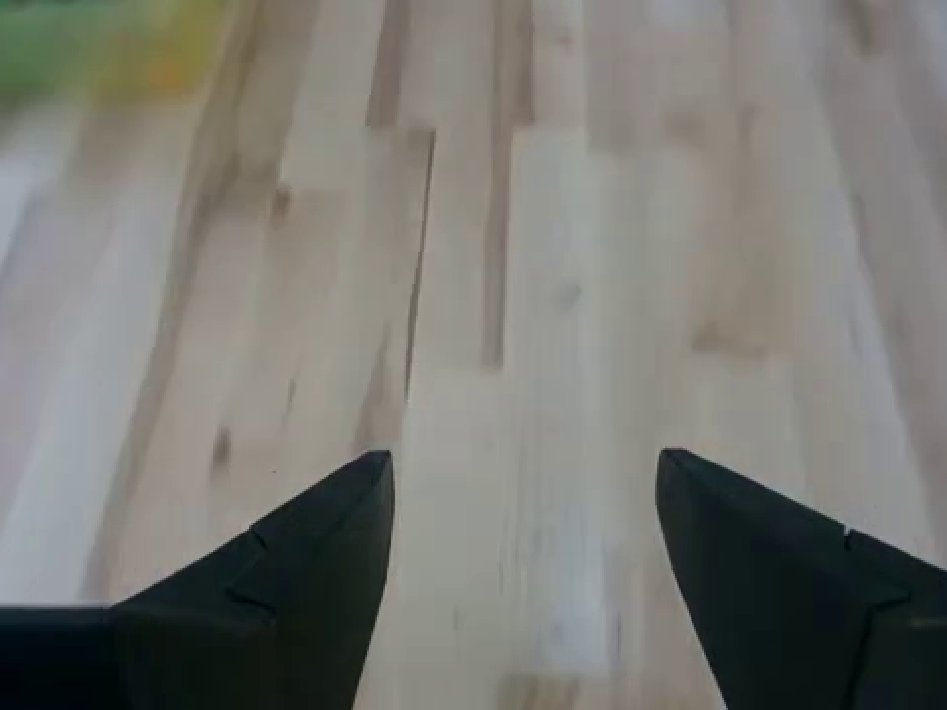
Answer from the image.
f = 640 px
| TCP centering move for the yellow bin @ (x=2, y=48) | 0.28 m to the left / 0.10 m up |
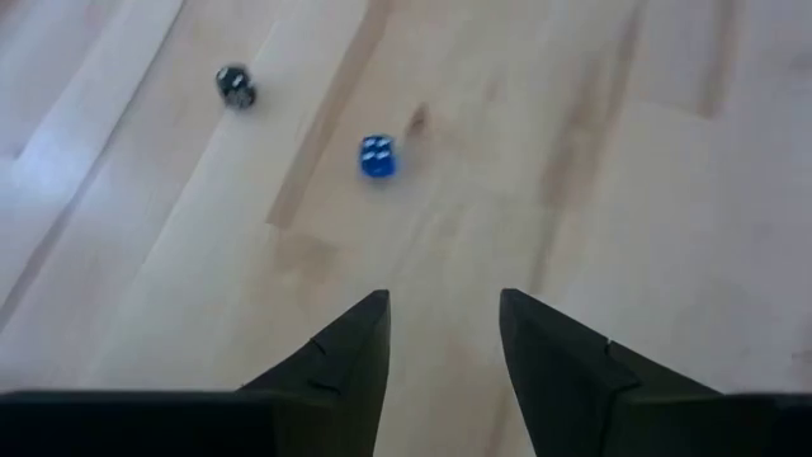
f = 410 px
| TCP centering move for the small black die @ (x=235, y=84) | 0.09 m to the left / 0.06 m up |
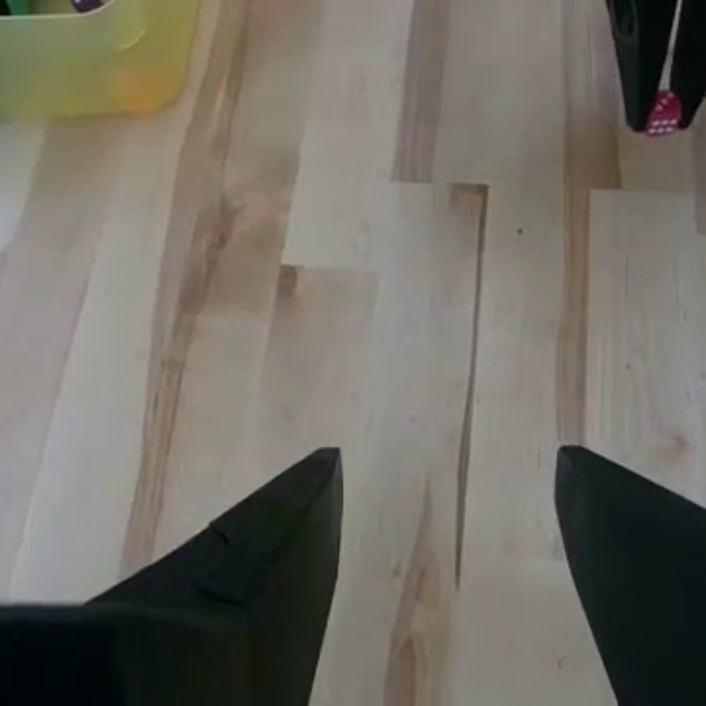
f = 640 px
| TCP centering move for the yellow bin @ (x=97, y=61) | 0.14 m to the left / 0.08 m up |
